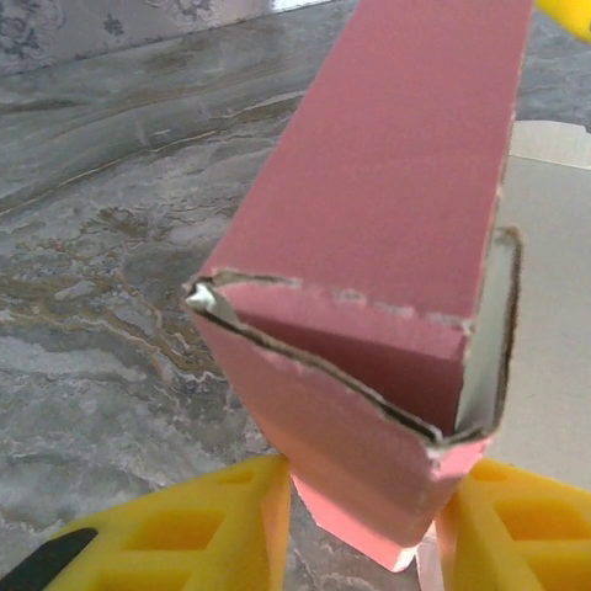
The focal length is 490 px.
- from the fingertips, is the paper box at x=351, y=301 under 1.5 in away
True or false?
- false
